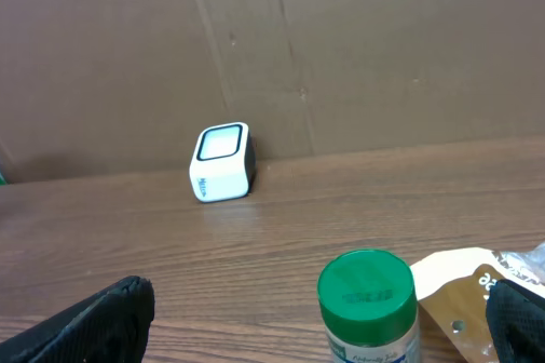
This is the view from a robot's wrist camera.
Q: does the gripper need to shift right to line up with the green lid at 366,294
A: Yes.
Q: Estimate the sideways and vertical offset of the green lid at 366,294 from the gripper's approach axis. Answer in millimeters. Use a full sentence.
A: It's 28 millimetres to the right and 96 millimetres down in the gripper's frame.
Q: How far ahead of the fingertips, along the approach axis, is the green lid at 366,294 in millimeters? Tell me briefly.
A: Roughly 98 millimetres ahead of the tips.
